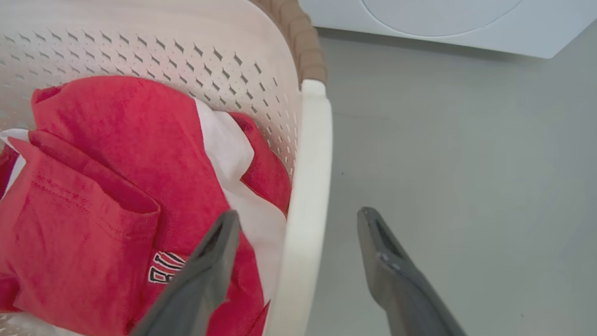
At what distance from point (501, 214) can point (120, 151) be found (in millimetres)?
306

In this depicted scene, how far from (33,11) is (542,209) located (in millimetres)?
404

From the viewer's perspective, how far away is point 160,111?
178mm

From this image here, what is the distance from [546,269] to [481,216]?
0.067 meters

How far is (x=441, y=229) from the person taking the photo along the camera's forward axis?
26.0cm

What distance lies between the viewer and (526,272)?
244 millimetres

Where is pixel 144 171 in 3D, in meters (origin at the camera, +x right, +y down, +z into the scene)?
(-0.093, 0.002, 0.177)

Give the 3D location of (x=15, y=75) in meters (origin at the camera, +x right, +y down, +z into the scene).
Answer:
(-0.199, -0.066, 0.202)

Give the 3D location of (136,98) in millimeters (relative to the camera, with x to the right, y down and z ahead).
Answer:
(-98, -42, 180)

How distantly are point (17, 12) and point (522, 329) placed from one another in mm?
423

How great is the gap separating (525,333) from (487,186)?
0.126 meters

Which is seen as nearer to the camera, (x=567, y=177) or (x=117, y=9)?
(x=117, y=9)

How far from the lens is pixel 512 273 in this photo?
0.244 m

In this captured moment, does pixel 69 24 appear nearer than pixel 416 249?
Yes

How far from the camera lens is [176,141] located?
173mm

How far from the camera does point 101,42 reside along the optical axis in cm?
18.3

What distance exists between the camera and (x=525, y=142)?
0.900 ft

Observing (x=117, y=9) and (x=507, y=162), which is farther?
(x=507, y=162)

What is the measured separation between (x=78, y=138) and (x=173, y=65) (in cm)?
7.6

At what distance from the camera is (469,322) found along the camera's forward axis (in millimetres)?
234

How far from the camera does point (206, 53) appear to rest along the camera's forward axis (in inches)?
6.75
